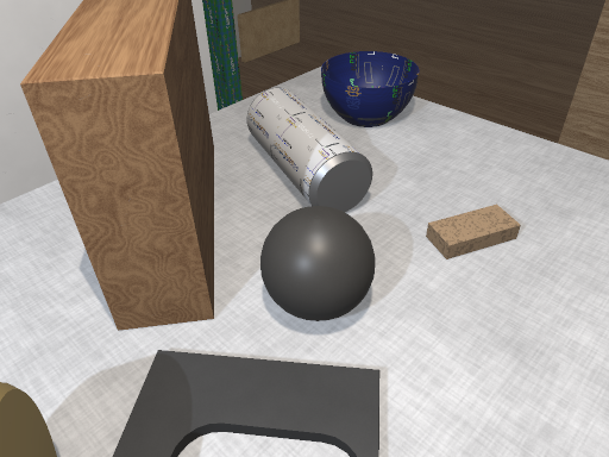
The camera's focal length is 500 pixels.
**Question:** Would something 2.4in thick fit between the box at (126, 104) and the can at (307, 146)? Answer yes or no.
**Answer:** No.

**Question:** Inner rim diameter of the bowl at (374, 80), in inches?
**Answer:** 3.6in.

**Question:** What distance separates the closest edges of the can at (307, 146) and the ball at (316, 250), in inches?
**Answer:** 1.7in.

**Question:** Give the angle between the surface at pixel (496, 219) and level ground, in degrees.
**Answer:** 0 deg.

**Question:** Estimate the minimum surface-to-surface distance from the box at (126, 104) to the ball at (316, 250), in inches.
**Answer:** 1.2in.

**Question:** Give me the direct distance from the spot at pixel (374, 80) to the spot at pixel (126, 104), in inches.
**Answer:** 14.2in.

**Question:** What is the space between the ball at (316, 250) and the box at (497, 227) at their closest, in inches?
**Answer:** 2.5in.

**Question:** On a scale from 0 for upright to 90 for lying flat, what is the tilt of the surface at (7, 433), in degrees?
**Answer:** 0 deg.

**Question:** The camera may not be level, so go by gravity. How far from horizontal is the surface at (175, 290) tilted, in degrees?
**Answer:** 90 deg.

